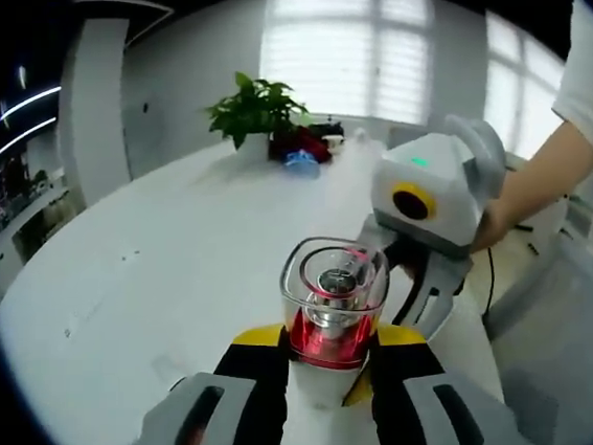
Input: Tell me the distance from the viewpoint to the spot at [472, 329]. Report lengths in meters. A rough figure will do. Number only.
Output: 0.19
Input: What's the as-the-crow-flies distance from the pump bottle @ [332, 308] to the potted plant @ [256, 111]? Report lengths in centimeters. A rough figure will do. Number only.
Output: 75
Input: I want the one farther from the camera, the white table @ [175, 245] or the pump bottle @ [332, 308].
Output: white table
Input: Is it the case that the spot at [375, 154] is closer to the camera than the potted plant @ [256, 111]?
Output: No
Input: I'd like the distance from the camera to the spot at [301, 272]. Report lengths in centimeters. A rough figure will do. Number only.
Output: 9
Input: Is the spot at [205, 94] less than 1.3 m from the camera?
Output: No
